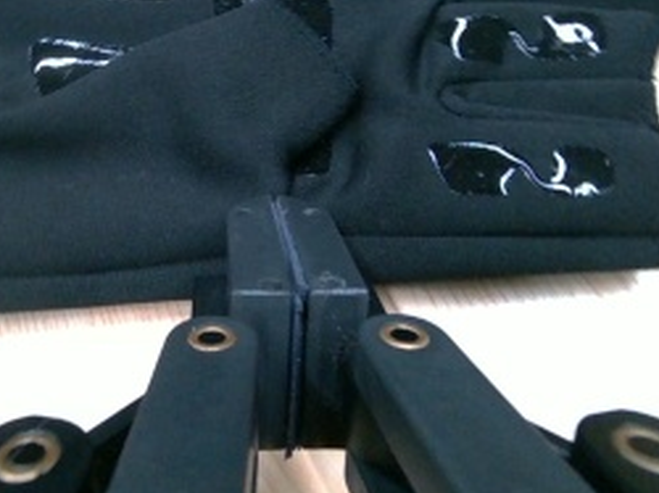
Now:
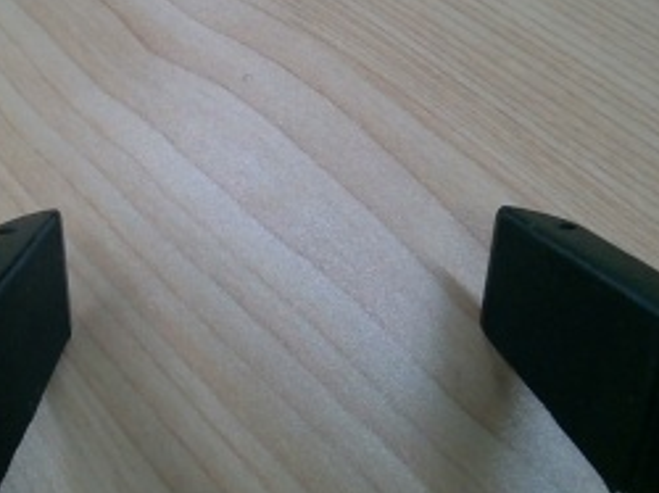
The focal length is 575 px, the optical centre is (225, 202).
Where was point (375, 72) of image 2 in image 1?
out of view
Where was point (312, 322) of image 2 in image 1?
out of view
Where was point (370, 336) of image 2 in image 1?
out of view
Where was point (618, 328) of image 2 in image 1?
on the gripper
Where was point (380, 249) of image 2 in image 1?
out of view
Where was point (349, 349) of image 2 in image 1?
out of view
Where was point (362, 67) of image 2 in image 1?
out of view
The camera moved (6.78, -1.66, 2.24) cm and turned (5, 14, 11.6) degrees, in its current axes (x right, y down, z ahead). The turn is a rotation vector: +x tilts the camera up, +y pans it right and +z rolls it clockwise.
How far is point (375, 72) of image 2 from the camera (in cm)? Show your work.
Same point in image 1: out of view, so can't triangulate
Depth by eye ≈ 13.2 cm
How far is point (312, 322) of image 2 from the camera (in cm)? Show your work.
Same point in image 1: out of view, so can't triangulate
Depth by eye ≈ 10.4 cm
